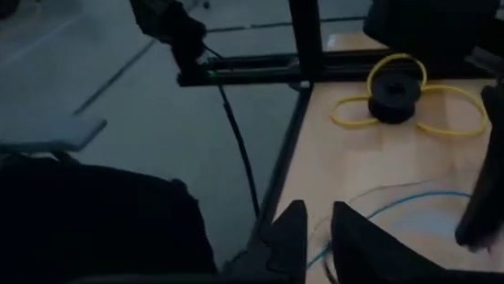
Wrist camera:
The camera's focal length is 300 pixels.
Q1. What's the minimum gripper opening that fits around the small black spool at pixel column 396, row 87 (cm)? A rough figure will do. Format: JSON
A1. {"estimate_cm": 6}

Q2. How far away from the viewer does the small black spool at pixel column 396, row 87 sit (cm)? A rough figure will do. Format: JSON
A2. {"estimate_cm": 42}

